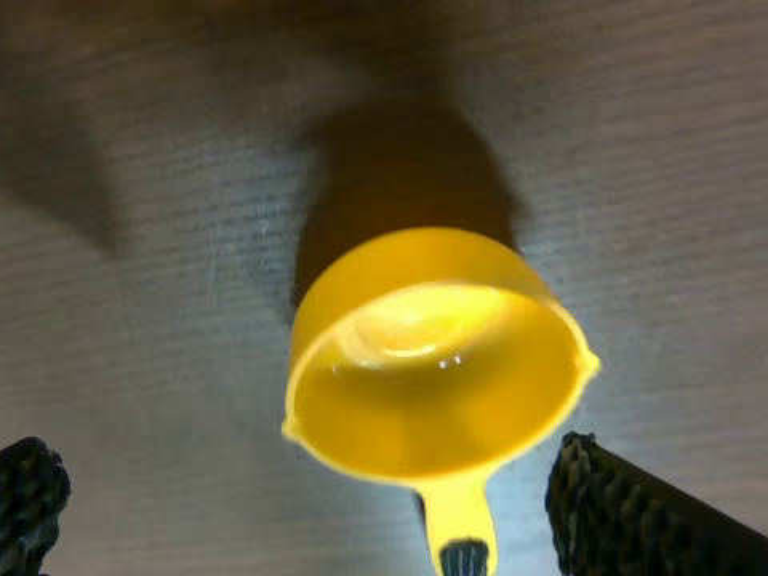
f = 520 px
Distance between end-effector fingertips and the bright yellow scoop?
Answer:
0.065 meters from the fingertips.
